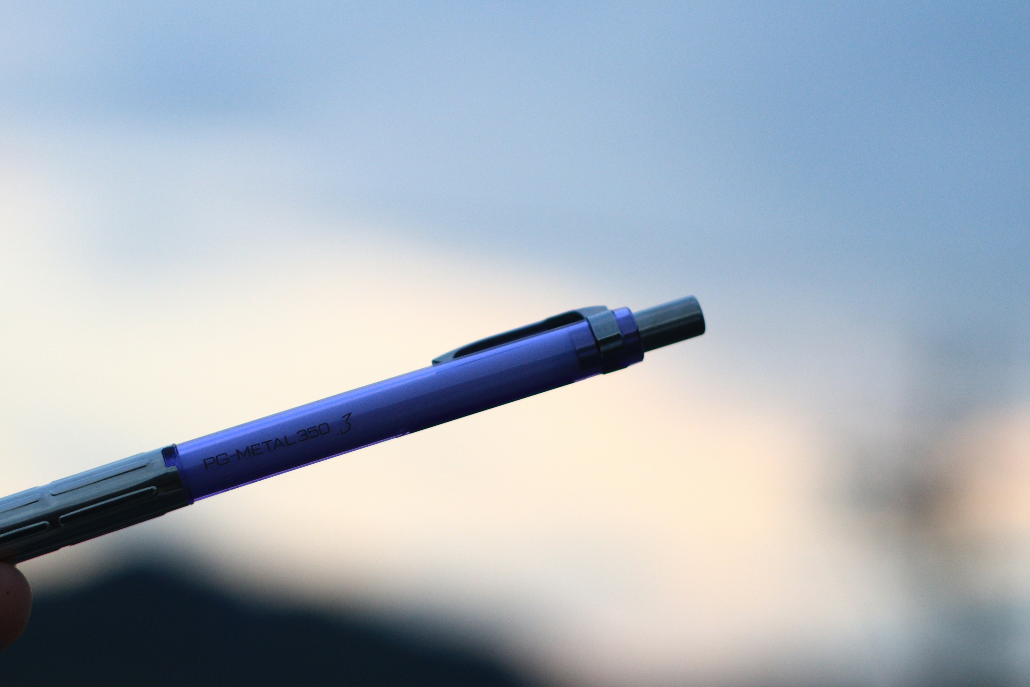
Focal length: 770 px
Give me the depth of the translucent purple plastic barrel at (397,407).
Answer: about 12.1 centimetres
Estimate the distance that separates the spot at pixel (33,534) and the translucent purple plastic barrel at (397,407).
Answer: about 5.8 centimetres
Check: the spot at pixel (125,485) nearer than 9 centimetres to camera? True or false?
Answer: false
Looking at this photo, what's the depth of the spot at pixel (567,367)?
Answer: about 12.2 centimetres
